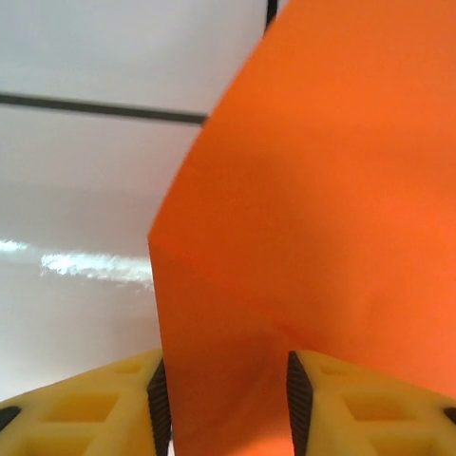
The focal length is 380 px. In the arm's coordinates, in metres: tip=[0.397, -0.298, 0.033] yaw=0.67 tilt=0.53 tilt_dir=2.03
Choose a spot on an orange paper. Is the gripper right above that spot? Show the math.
Orange paper: at (345, 218)
Where the gripper would land: (229, 362)
Gap right in the image ≈ 0.037 m
Gap up in the image ≈ 0.038 m
Image right, in the arm's axes = (cos(yaw), sin(yaw)) = (cos(0.67), sin(0.67)) = (0.784, 0.621)
Image up, in the arm's axes = (-sin(yaw), cos(yaw)) = (-0.621, 0.784)
Move = gap right × image right + gap up × image up = 0.037 × (0.784, 0.621) + 0.038 × (-0.621, 0.784) = (0.005, 0.053) m
New position = tip + move = (0.397, -0.298) + (0.005, 0.053) = (0.402, -0.245) m
Distance to move = √(0.005² + 0.053²) = 0.053 m
Lined up (within 0.02 m)? 0.053 ≥ 0.02, so no
